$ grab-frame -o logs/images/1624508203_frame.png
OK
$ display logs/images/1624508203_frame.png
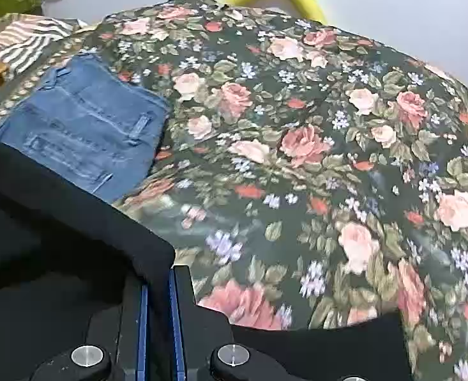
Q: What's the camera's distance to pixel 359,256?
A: 31.9 cm.
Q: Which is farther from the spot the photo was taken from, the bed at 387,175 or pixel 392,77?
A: Pixel 392,77.
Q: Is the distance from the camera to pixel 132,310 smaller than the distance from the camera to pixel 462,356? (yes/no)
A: Yes.
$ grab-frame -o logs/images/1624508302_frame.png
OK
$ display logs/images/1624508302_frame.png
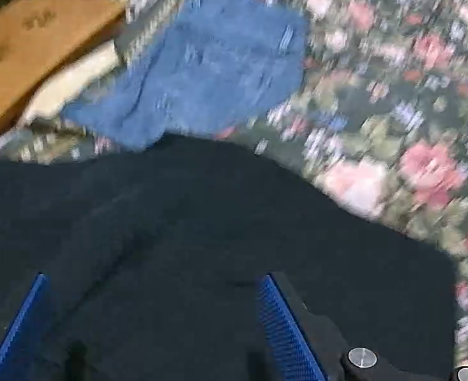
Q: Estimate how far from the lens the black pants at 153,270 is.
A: 19.6 cm.
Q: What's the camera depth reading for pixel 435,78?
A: 35.2 cm.
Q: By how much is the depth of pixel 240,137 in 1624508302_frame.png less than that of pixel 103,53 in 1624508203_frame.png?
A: 26.9 cm.
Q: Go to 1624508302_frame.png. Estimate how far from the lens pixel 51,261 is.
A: 20.1 cm.
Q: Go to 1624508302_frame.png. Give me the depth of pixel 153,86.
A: 47.3 cm.
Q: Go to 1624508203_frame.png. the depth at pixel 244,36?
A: 61.5 cm.
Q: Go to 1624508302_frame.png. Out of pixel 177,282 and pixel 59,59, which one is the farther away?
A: Pixel 59,59.
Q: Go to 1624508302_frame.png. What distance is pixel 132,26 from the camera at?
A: 55.8 cm.
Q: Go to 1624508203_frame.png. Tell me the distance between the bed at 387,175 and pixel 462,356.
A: 21.9 cm.
